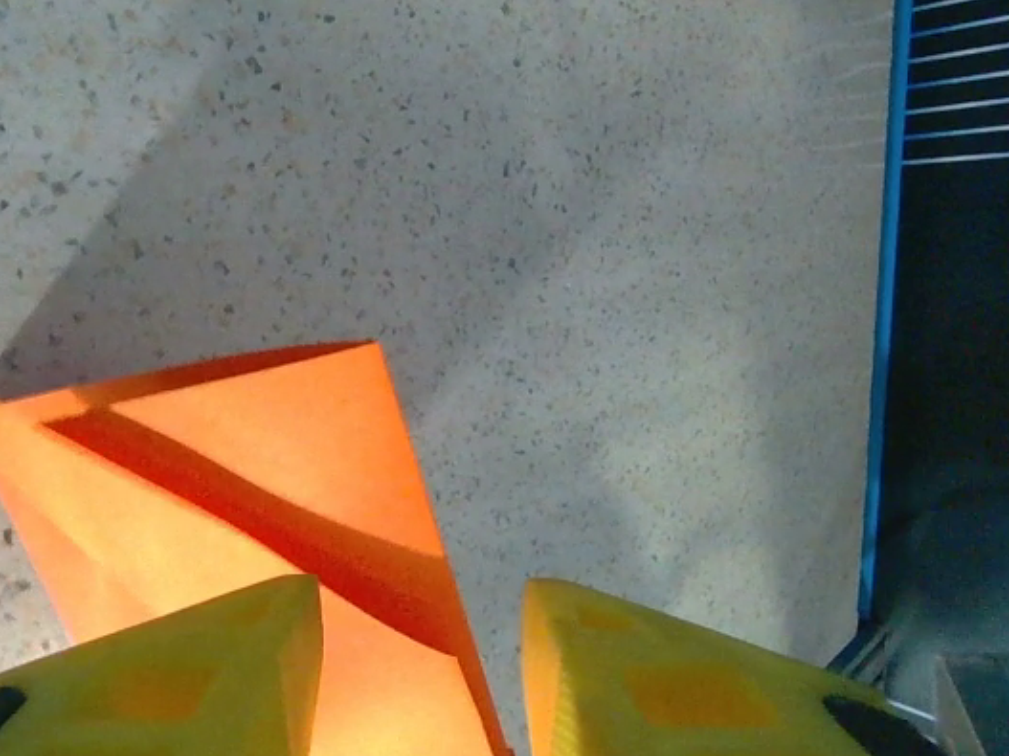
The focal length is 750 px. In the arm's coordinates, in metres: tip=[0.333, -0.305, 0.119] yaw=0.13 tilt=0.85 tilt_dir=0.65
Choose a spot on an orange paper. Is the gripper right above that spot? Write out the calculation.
Orange paper: pixel (161, 492)
Going straight down, the gripper lands at: (222, 522)
Offset right in the picture ≈ -0.007 m
Offset up in the picture ≈ 0.004 m
Picture right, in the arm's axes = (cos(yaw), sin(yaw)) = (cos(0.13), sin(0.13)) = (0.992, 0.130)
Picture up, in the arm's axes = (-sin(yaw), cos(yaw)) = (-0.130, 0.992)
Move = offset right · picture right + offset up · picture up = -0.007 · (0.992, 0.130) + 0.004 · (-0.130, 0.992) = (-0.007, 0.003) m
Target = tip + move = (0.333, -0.305) + (-0.007, 0.003) = (0.326, -0.302) m
Length of the move = √((-0.007)² + 0.003²) = 0.008 m
Lined up (within 0.02 m)? 0.008 < 0.02, so yes
